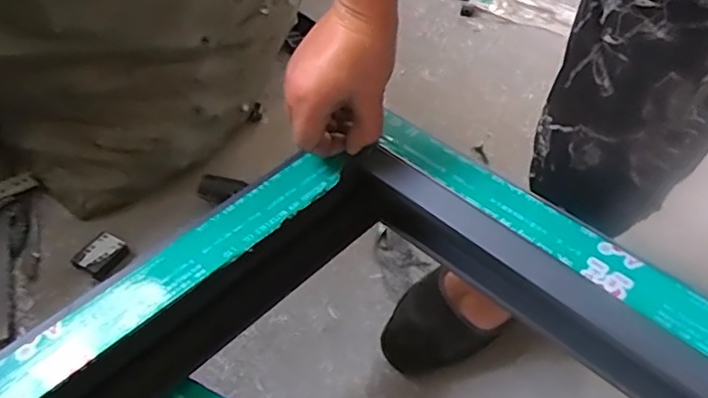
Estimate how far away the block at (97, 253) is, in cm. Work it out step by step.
Opposite edges: (118, 237), (85, 271)
Actual span: about 5.1 cm
Span in pixels = sqrt((118 - 85)^2 + (271 - 237)^2) = 47 px
Focal length: about 600 px
Distance from the camera = focal length * actual span / span in pixels = 600 * 5.1 / 47 = 65.1 cm
